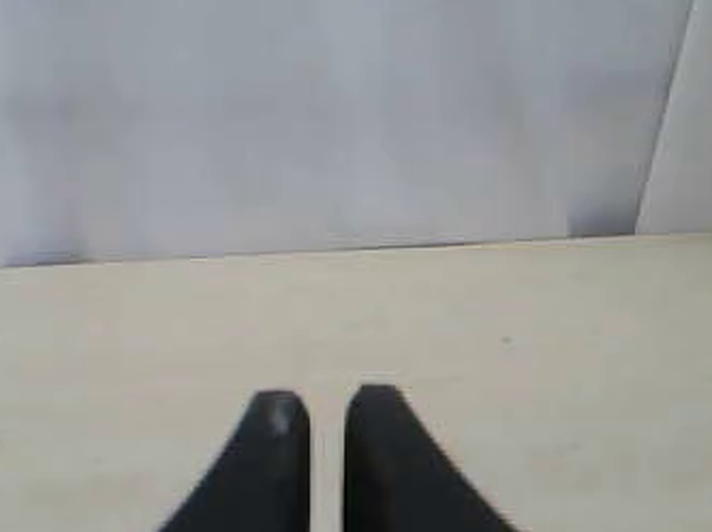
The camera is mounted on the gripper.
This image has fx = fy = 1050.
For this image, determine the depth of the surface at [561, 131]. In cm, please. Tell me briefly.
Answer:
Roughly 67.5 cm from the viewpoint.
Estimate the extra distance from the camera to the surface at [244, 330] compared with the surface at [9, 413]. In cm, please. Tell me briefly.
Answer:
Looks like 8.0 cm.
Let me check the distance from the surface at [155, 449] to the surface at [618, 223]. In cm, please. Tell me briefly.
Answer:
roughly 37.0 cm
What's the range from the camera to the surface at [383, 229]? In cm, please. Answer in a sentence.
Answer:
The depth is 68.6 cm.
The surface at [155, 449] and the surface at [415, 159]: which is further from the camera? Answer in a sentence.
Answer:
The surface at [415, 159] is deeper.
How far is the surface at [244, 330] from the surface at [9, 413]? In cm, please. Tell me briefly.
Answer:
Somewhere around 13.8 cm.
